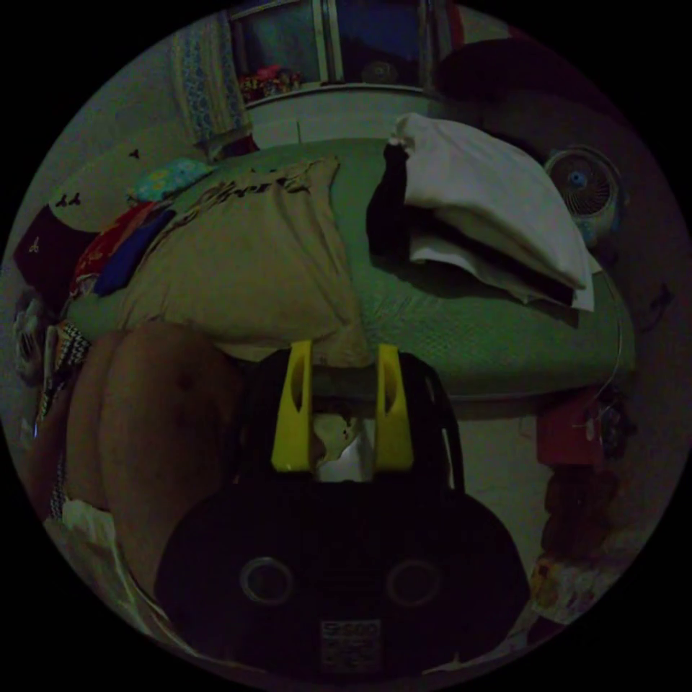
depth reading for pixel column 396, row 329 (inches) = 10.8
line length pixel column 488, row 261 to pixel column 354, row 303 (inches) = 7.5
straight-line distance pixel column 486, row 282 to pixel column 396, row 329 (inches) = 5.9
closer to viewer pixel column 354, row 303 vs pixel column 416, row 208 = pixel column 416, row 208
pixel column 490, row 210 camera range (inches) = 5.6
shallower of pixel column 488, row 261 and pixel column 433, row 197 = pixel column 433, row 197
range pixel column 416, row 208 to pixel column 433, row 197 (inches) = 1.0
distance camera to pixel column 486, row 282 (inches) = 9.4
